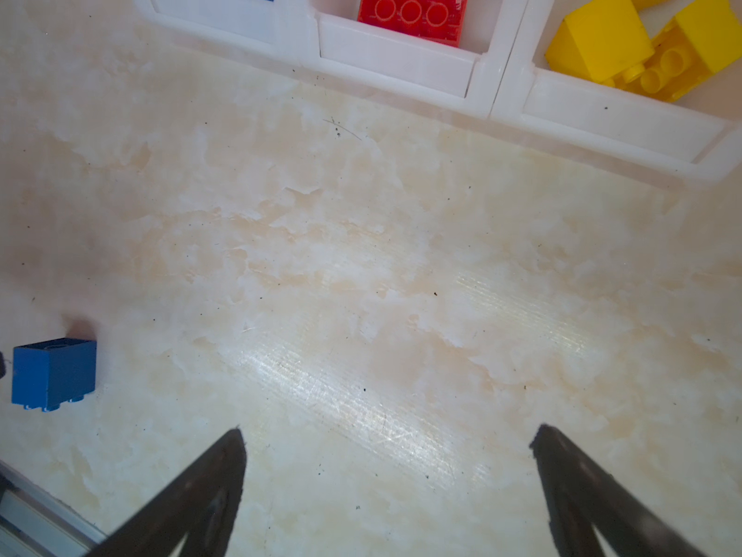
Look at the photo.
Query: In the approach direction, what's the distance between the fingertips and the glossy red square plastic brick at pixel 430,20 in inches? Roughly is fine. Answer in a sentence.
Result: Depth-wise, along the approach, the glossy red square plastic brick at pixel 430,20 lies in front of the fingers by 7 inches.
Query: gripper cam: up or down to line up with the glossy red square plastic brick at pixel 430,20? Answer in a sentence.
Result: In the camera picture, the vertical way to aim at the glossy red square plastic brick at pixel 430,20 is up.
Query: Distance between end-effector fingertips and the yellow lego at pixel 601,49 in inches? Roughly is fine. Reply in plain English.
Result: Distance from the fingertips to the yellow lego at pixel 601,49: 8 inches.
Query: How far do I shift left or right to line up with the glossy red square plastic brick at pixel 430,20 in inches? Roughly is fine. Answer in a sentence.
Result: The lateral shift required before the jaws line up with the glossy red square plastic brick at pixel 430,20 is 1 inch to the right.
